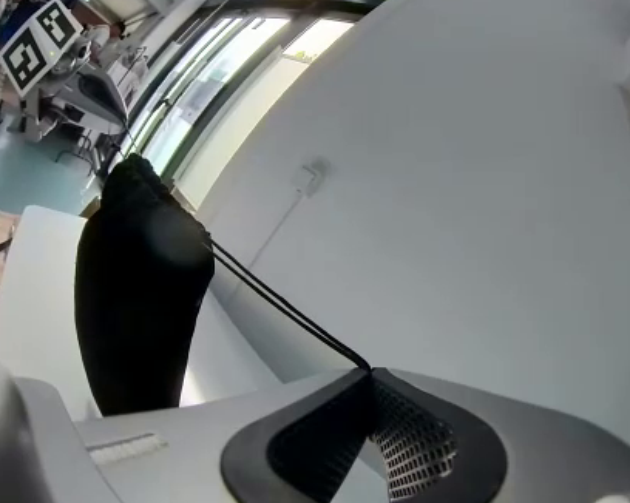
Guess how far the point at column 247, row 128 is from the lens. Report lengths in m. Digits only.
1.488
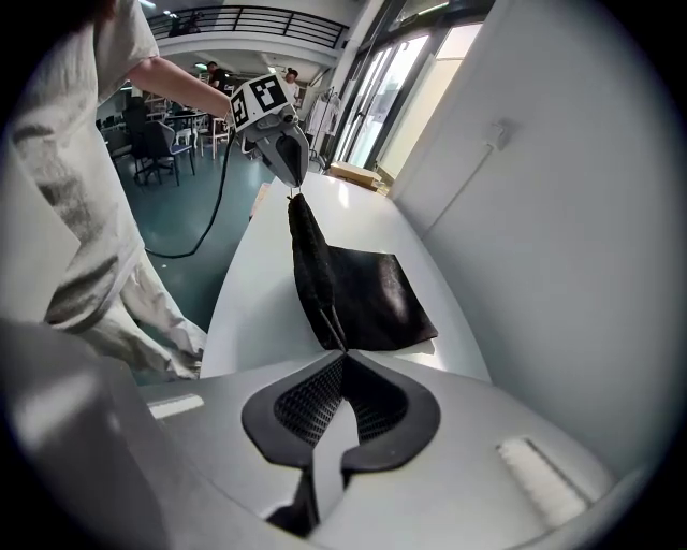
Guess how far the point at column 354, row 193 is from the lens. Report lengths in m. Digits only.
0.704
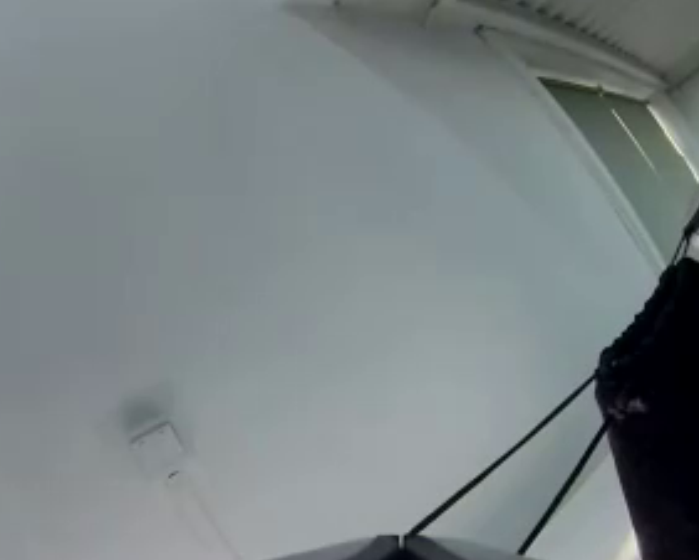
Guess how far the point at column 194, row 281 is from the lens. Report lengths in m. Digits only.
0.697
